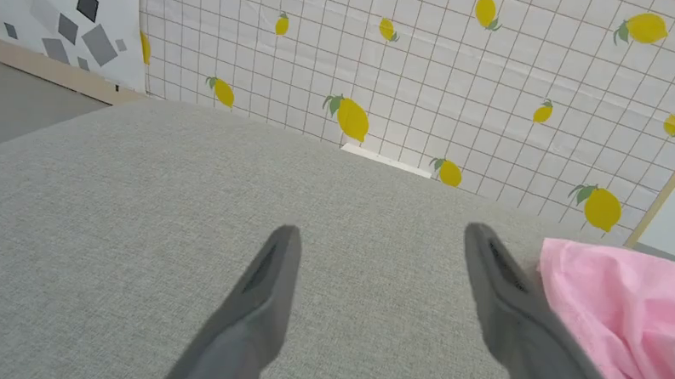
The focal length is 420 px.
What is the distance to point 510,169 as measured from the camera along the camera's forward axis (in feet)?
2.719

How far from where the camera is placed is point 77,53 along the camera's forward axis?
1073mm

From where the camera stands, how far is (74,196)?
0.971 feet

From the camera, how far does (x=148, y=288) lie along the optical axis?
0.779ft

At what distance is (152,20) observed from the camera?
96.6 cm

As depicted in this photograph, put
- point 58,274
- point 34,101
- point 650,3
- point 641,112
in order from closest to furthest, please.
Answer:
1. point 58,274
2. point 650,3
3. point 641,112
4. point 34,101

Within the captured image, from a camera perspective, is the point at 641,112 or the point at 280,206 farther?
the point at 641,112

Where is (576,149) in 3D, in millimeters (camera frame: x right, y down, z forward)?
(453, -78, 769)

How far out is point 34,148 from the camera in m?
0.345

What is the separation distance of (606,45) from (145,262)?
2.526ft

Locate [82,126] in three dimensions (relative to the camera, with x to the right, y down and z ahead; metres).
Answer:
(-0.226, -0.056, 0.390)

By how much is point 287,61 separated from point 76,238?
2.317 feet

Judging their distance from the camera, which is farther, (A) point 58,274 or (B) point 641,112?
(B) point 641,112

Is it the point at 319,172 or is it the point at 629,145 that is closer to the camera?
the point at 319,172

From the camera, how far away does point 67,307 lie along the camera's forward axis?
22.0cm

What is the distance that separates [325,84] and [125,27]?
48.8 cm

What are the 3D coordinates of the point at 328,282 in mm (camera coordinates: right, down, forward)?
(-5, 58, 261)

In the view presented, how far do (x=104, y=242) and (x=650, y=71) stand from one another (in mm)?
824

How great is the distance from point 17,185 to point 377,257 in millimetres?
253

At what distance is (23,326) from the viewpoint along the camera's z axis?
0.207 m

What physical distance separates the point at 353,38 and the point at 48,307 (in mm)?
732

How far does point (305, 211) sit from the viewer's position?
1.057 ft

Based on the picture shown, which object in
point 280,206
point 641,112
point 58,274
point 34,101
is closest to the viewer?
point 58,274
